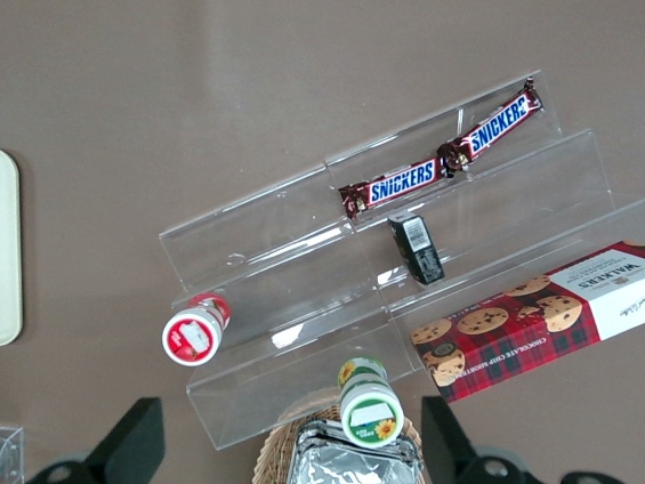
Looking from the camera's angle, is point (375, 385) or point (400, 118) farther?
point (400, 118)

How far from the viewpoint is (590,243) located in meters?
0.529

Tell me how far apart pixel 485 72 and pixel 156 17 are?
0.405 meters

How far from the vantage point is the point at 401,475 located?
557 millimetres

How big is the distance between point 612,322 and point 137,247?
524mm

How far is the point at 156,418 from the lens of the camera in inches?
5.38

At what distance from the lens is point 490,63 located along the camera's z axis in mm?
564

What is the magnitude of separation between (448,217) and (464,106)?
139mm

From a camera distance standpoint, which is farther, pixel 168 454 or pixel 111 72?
pixel 168 454

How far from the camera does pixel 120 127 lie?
561 mm

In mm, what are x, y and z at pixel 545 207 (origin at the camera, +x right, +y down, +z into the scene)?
(288, -45, 586)

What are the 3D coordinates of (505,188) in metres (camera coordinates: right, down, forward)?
(0.235, -0.068, 0.583)

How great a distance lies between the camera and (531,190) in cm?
58.3

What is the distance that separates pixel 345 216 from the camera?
0.567m

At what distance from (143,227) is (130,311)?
0.366ft

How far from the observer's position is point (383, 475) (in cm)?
55.8

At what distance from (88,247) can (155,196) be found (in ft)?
0.358

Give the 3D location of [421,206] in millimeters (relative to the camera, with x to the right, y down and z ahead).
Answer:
(127, -46, 579)

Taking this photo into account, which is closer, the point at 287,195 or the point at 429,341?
the point at 429,341

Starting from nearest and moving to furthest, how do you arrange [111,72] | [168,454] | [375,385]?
[375,385] → [111,72] → [168,454]

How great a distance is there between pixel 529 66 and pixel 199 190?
0.439 m

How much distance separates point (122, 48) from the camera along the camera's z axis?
551mm

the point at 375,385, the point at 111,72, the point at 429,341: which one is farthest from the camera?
the point at 111,72
